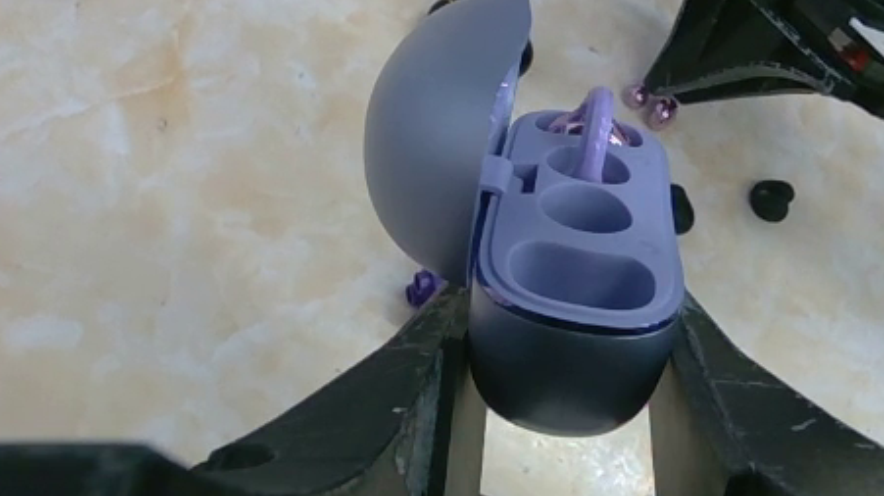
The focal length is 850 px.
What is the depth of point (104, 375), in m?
0.314
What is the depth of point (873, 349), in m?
0.454
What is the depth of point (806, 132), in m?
0.505
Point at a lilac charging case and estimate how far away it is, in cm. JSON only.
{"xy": [559, 242], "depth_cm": 10.8}
